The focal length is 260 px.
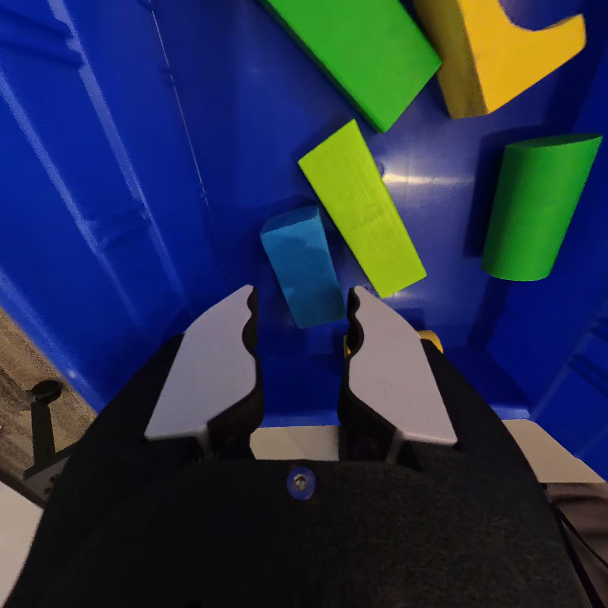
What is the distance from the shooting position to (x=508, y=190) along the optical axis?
0.384ft

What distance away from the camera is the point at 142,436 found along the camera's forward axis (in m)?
0.060

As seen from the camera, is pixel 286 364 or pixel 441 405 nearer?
pixel 441 405

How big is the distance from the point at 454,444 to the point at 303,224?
0.322ft

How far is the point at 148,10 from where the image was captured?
0.334 ft

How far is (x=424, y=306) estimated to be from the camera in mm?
176

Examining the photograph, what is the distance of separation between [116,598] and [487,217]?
0.191 meters

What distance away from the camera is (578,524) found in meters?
0.352

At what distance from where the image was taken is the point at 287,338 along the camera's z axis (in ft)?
0.640

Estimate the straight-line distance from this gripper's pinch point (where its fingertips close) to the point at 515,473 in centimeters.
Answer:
11.0

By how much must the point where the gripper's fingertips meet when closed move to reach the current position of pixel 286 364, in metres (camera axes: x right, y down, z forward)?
(-0.013, 0.055, 0.057)

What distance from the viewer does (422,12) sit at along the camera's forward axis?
0.315 feet

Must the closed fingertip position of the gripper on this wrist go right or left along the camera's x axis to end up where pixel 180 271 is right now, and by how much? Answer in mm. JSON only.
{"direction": "left", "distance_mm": 56}

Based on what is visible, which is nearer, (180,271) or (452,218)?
(180,271)

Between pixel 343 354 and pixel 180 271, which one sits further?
pixel 343 354

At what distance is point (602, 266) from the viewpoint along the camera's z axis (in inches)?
4.56

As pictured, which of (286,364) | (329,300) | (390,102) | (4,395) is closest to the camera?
(390,102)

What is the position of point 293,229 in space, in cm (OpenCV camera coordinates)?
(-0.5, -3.5, 12.0)

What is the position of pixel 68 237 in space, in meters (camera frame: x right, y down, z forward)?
(-0.065, -0.018, 0.071)

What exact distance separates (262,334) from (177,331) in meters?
0.083

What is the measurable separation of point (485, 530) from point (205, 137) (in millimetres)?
166

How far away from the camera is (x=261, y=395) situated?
0.076m

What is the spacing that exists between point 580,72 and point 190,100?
170mm

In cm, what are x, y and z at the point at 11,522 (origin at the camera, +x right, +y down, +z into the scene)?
(-202.7, 151.7, 177.0)

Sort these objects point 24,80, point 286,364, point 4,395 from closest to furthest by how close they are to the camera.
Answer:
1. point 24,80
2. point 286,364
3. point 4,395

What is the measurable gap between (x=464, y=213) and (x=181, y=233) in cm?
15.0

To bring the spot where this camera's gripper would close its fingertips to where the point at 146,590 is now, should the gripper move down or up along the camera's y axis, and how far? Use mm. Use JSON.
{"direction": "down", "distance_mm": 50}
